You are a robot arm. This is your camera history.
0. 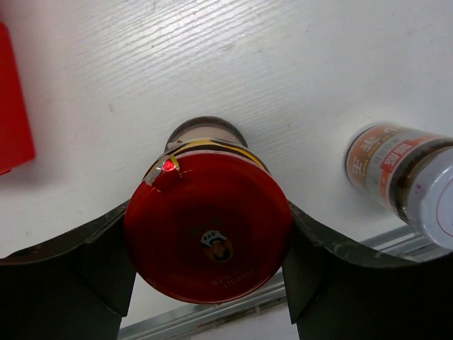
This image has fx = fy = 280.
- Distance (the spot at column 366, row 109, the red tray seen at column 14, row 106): 27.1 centimetres.
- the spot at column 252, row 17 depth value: 20.1 centimetres.
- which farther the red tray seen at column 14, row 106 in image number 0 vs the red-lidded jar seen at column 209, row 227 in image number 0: The red tray.
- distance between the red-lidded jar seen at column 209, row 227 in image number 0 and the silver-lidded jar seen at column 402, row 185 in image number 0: 12.8 centimetres.
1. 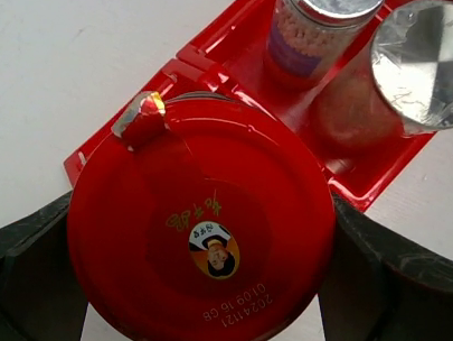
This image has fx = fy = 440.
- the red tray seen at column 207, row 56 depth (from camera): 33.3 centimetres.
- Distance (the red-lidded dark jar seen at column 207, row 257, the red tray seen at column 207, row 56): 25.1 centimetres.
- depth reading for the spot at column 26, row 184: 35.7 centimetres.
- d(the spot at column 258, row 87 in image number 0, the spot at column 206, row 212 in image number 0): 14.4 centimetres.
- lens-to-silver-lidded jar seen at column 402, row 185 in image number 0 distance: 16.4 centimetres.
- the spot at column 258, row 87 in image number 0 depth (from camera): 21.6 centimetres.
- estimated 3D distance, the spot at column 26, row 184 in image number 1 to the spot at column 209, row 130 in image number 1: 30.1 centimetres.
